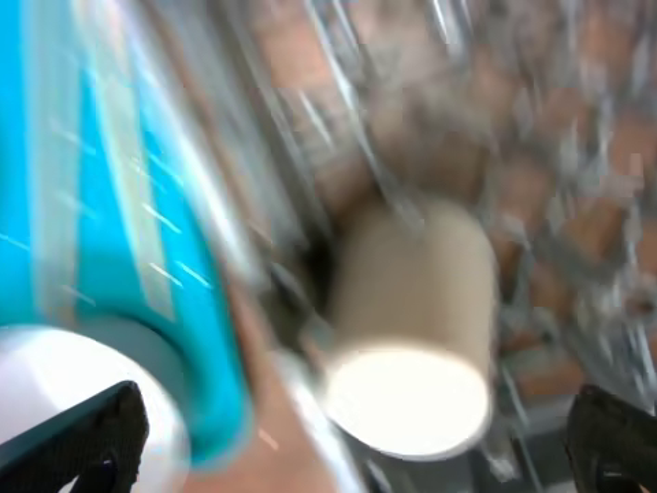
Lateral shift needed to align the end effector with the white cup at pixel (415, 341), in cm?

1.9 cm right

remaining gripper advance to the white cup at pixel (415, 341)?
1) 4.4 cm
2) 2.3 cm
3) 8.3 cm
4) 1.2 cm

1) 4.4 cm

